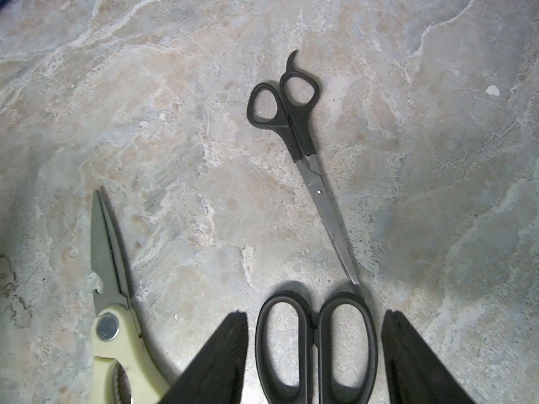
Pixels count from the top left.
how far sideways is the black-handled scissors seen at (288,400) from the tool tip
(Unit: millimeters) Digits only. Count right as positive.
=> -13
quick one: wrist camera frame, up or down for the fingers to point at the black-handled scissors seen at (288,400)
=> down
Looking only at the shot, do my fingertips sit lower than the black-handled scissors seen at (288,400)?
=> no
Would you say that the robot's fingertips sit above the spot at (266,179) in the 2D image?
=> no
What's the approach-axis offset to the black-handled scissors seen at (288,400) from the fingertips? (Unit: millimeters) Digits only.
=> 22
